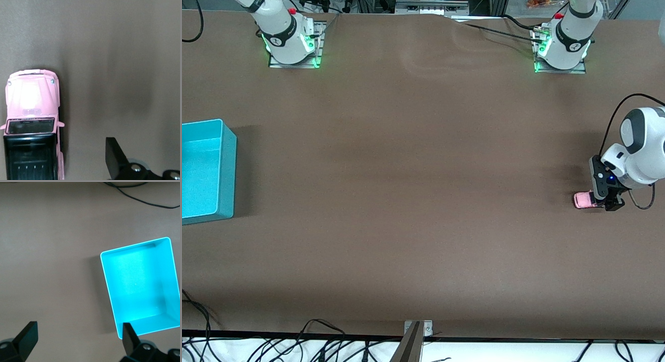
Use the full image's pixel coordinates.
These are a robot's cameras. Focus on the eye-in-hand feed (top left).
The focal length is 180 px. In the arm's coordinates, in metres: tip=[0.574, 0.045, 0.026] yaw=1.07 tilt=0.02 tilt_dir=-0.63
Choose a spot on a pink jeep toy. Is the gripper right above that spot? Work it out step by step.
Pink jeep toy: at (33, 112)
Spot straight below the gripper: (52, 140)
Offset right in the image ≈ -0.016 m
Offset up in the image ≈ 0.028 m
Image right, in the arm's axes = (cos(yaw), sin(yaw)) = (cos(1.07), sin(1.07)) = (0.480, 0.877)
Image up, in the arm's axes = (-sin(yaw), cos(yaw)) = (-0.877, 0.480)
Move = offset right × image right + offset up × image up = -0.016 × (0.480, 0.877) + 0.028 × (-0.877, 0.480) = (-0.032, -0.001) m
Goal = tip + move = (0.574, 0.045) + (-0.032, -0.001) = (0.542, 0.044) m
Distance to move = √((-0.032)² + (-0.001)²) = 0.032 m
Lined up (within 0.02 m)? 0.032 ≥ 0.02, so no
